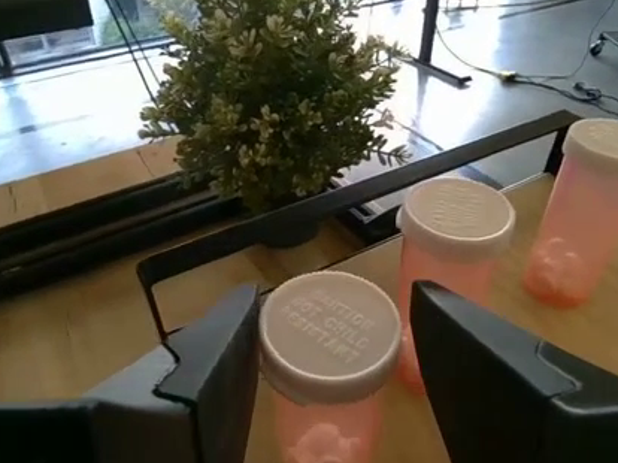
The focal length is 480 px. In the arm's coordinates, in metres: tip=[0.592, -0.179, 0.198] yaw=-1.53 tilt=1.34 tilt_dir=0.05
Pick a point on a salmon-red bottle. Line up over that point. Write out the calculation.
Salmon-red bottle: pixel (324, 374)
Where the gripper would land: (344, 297)
Error right in the picture ≈ -0.005 m
Error up in the picture ≈ -0.026 m
Picture right, in the arm's axes = (cos(yaw), sin(yaw)) = (cos(-1.53), sin(-1.53)) = (0.041, -0.999)
Picture up, in the arm's axes = (-sin(yaw), cos(yaw)) = (0.999, 0.041)
Move = error right × picture right + error up × picture up = -0.005 × (0.041, -0.999) + (-0.026) × (0.999, 0.041) = (-0.026, 0.004) m
New position = tip + move = (0.592, -0.179) + (-0.026, 0.004) = (0.566, -0.175) m
Length of the move = √((-0.026)² + 0.004²) = 0.026 m
Lined up before the move (within 0.02 m)? 0.026 ≥ 0.02, so no
